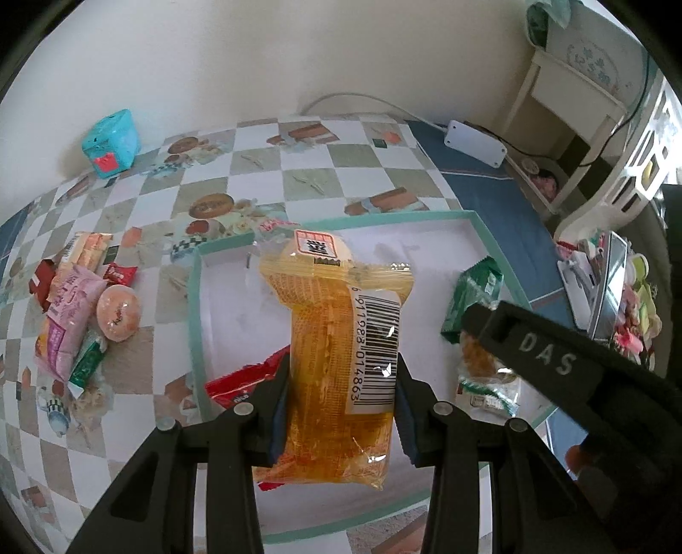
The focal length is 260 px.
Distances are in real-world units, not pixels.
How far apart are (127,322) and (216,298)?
0.289 ft

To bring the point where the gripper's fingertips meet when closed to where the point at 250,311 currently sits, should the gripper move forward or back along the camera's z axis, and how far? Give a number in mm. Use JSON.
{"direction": "forward", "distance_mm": 71}

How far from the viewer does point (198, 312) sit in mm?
177

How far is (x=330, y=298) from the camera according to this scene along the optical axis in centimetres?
9.4

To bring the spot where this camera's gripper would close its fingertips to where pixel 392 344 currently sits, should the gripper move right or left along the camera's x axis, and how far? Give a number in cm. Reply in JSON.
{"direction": "right", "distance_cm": 2.0}

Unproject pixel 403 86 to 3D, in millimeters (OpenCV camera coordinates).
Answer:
(111, -360, 342)

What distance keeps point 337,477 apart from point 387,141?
0.411 m

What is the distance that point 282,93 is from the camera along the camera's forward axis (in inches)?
12.61

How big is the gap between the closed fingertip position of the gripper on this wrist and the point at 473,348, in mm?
78

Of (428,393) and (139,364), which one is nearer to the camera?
(428,393)

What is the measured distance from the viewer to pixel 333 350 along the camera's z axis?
9.1 cm

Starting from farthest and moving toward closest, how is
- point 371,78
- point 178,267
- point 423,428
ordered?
1. point 371,78
2. point 178,267
3. point 423,428

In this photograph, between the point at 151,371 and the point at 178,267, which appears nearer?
the point at 151,371

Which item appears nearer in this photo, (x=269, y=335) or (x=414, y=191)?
(x=269, y=335)

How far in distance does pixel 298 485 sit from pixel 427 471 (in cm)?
9.8

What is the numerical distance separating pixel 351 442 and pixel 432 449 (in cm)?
3.5

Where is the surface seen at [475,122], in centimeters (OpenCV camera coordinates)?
(29.0, -36.5, 41.5)

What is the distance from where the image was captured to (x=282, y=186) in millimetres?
273

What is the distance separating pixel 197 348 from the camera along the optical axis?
16.1cm

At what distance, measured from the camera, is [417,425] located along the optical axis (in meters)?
0.071

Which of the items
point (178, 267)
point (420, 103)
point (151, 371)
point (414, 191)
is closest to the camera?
point (151, 371)

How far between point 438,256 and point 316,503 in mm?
246

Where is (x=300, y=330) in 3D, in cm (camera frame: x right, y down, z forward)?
(-1.4, 1.3, 9.3)

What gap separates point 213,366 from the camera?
176 mm

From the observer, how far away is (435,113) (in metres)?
0.395

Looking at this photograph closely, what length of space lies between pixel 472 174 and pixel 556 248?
0.599 ft

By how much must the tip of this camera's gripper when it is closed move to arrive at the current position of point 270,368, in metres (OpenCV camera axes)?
(-0.040, 0.009, 0.015)
